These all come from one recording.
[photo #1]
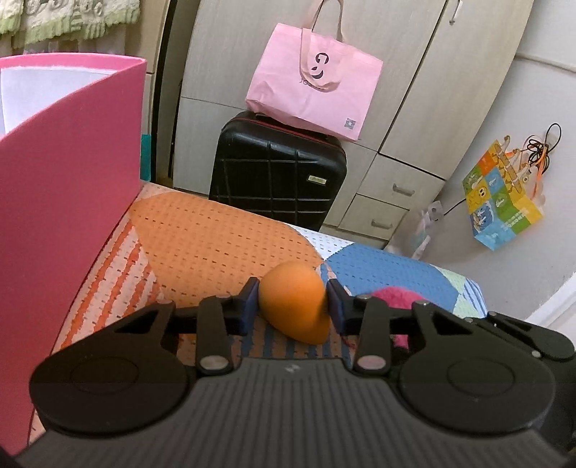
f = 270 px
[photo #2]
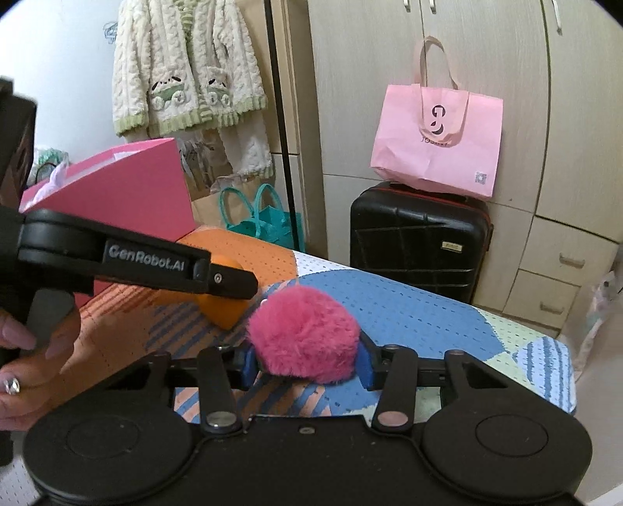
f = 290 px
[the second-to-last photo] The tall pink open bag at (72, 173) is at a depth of 98 millimetres.
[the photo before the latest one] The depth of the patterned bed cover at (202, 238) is 192 millimetres.
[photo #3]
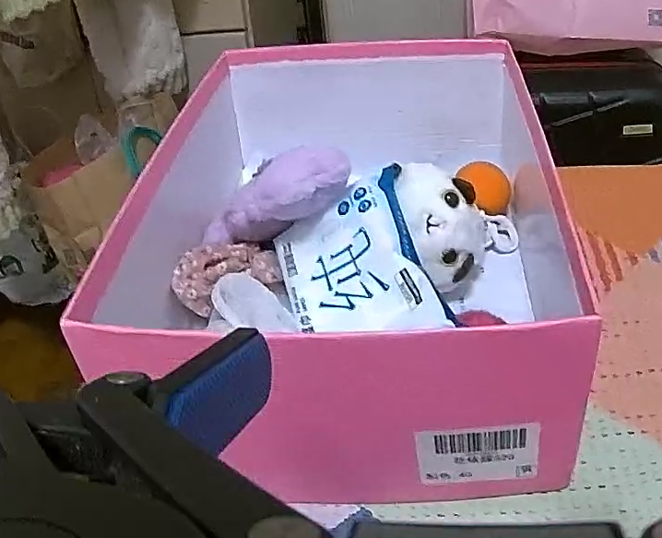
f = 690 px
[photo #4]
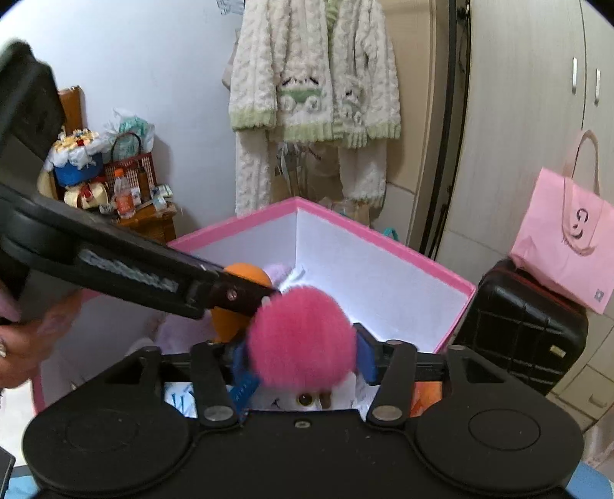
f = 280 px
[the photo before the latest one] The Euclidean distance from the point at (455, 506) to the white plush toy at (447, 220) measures 155 millimetres.
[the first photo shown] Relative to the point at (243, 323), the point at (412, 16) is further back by 467 millimetres.
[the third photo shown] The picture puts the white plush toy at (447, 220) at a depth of 372 millimetres.
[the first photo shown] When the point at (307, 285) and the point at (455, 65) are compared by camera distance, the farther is the point at (455, 65).
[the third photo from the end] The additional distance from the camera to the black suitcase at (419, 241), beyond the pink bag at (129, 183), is 420 millimetres.
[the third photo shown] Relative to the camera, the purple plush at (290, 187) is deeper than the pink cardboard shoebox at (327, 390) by 93 millimetres.
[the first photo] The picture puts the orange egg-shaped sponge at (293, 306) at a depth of 130 millimetres.
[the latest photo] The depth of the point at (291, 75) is 654 millimetres.
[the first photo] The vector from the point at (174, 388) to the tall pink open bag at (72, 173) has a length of 113 millimetres.
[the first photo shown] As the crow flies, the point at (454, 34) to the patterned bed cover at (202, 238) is 943 millimetres.
